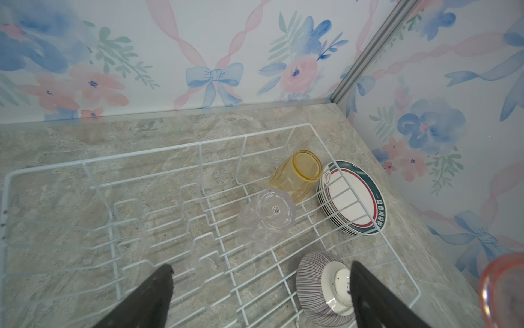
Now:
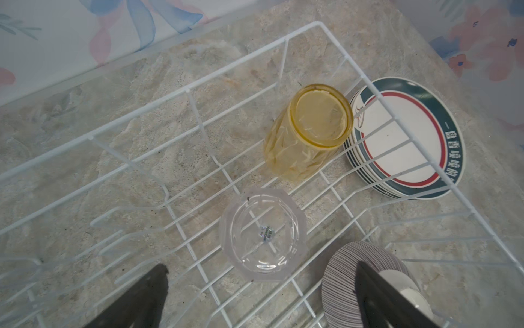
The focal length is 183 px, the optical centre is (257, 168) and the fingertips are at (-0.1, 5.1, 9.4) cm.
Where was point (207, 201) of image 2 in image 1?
[231, 202]
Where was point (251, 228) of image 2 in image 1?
[269, 205]
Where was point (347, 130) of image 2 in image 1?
[319, 174]
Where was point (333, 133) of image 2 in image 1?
[312, 174]
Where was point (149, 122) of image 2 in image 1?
[200, 149]
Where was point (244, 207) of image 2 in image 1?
[267, 195]
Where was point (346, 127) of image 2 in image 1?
[319, 173]
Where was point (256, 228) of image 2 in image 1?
[271, 206]
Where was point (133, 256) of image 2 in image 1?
[174, 228]
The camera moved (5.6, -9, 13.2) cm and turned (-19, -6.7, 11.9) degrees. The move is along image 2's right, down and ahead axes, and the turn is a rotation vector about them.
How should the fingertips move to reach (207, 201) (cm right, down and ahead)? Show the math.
Match in image 1: (231, 202)
Lens distortion: small
Without the rotation = (231, 202) rotated by (19, 6.7, -11.9) degrees = (254, 143)
Disparity in y = 143 - 201 = -58 px
Pixels from centre = 143 - 168 = -25 px
Depth = (focal length · move down - pixels from centre · move ahead) / disparity = (183 · (-9) - (-25) · 13.2) / (-58) = (-1647 - (-330)) / (-58) = -1317 / (-58) = 22.7 cm
Right of the camera ≈ -6.2 cm
Down from the camera ≈ 3.9 cm
Offset = (right, down, depth) - fingertips = (-6.2, 3.9, 22.7) - (-0.1, 5.1, 9.4) = (-6.1, -1.2, 13.3) cm
If I closed now, would that point be between the fingertips? no
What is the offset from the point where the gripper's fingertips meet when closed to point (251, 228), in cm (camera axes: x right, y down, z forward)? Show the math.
Match in image 1: (269, 205)
Lens distortion: small
Without the rotation = (269, 205) rotated by (19, 6.7, -11.9) degrees = (292, 139)
Disparity in y = 139 - 228 = -89 px
Pixels from centre = 139 - 168 = -29 px
Depth = (focal length · move down - pixels from centre · move ahead) / disparity = (183 · (-9) - (-29) · 13.2) / (-89) = (-1647 - (-382.8)) / (-89) = -1264.2 / (-89) = 14.2 cm
Right of the camera ≈ -0.5 cm
Down from the camera ≈ 4.4 cm
Offset = (right, down, depth) - fingertips = (-0.5, 4.4, 14.2) - (-0.1, 5.1, 9.4) = (-0.4, -0.7, 4.8) cm
If I closed now, would that point be between the fingertips? no
